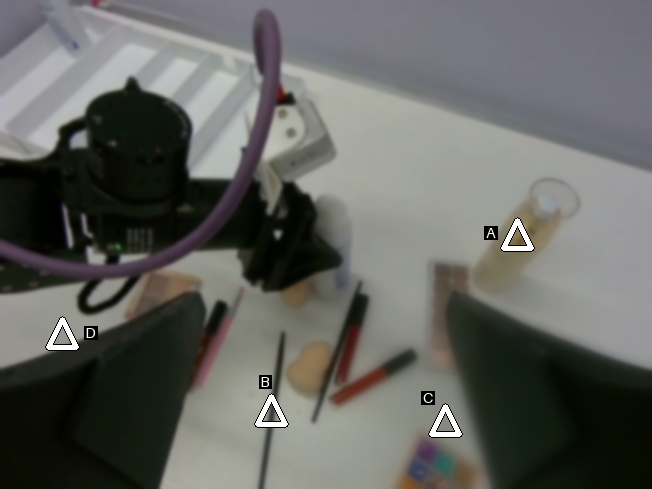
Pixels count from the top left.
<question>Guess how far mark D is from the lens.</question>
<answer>45.4 centimetres</answer>
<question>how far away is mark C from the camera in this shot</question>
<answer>40.4 centimetres</answer>
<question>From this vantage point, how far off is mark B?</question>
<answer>41.0 centimetres</answer>
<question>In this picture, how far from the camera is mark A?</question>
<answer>36.9 centimetres</answer>
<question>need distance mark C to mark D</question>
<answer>42.7 centimetres</answer>
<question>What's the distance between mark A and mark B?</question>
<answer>29.2 centimetres</answer>
